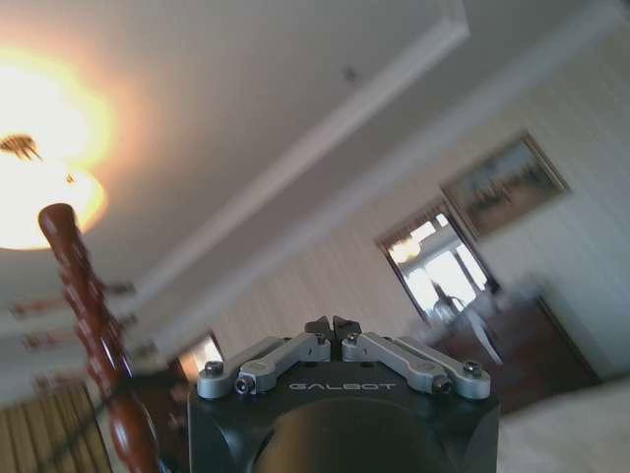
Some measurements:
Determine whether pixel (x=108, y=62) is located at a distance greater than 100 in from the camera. Nope
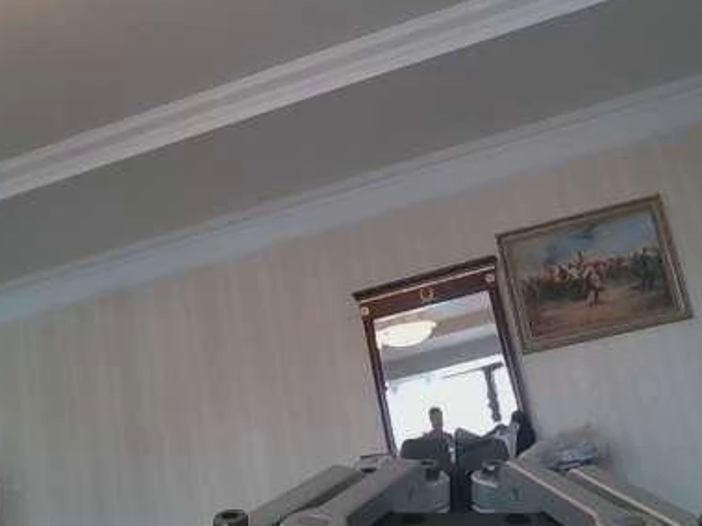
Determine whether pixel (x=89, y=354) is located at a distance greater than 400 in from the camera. Nope
